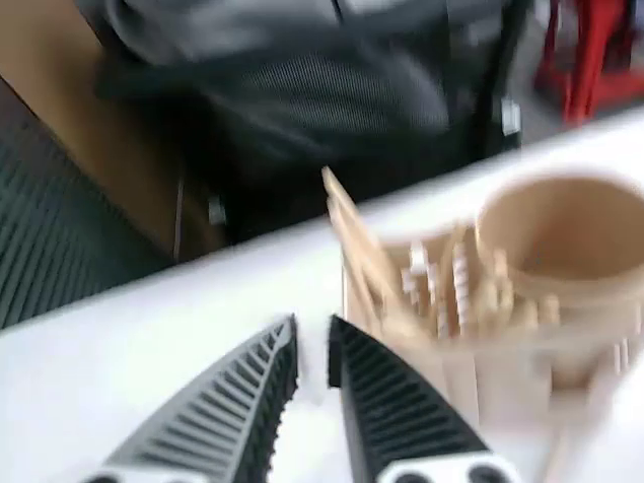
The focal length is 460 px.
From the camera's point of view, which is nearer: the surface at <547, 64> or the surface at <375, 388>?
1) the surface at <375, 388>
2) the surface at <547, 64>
1) the surface at <375, 388>

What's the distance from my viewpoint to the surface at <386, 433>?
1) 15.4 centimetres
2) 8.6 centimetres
2) 8.6 centimetres

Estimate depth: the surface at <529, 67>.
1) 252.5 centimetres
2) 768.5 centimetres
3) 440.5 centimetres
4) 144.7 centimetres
4) 144.7 centimetres

